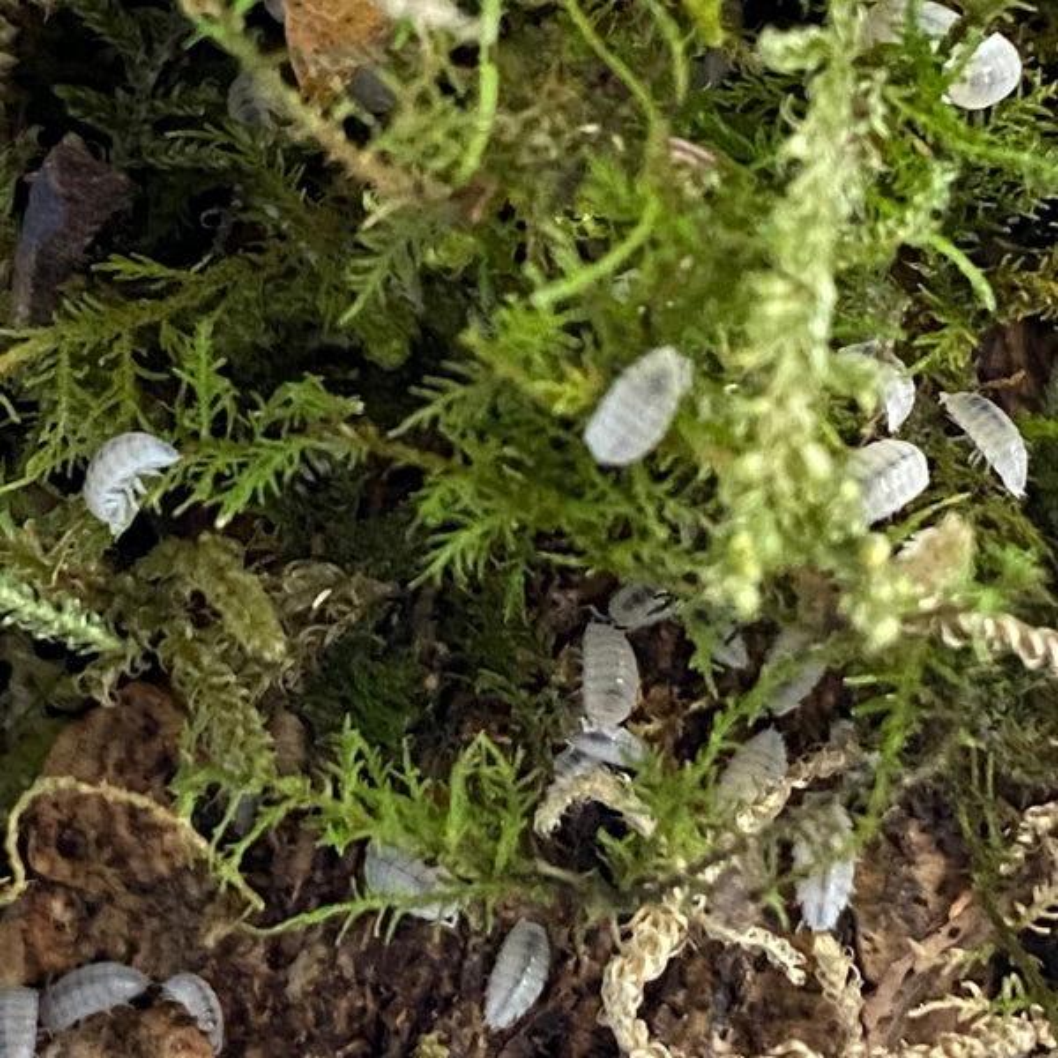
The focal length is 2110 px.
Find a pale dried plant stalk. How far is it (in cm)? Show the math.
Location: (797, 782)
Endpoints: (736, 827), (854, 743)
Size in pixels = √((854 - 736)² + (827 - 743)²) = 145 px
True size ≈ 1.1 cm
Distance = focal length · true size / size in pixels = 2110 · 1.1 / 145 = 16.0 cm
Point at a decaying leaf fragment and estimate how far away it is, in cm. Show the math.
Location: (62, 224)
Endpoints: (18, 325), (90, 156)
Size in pixels = √((90 - 18)² + (325 - 156)²) = 184 px
True size ≈ 1.3 cm
Distance = focal length · true size / size in pixels = 2110 · 1.3 / 184 = 14.9 cm
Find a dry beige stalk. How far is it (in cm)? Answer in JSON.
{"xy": [841, 988], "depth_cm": 16.0}
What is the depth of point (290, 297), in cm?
15.4
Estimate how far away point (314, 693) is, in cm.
15.9
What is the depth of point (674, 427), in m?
0.14
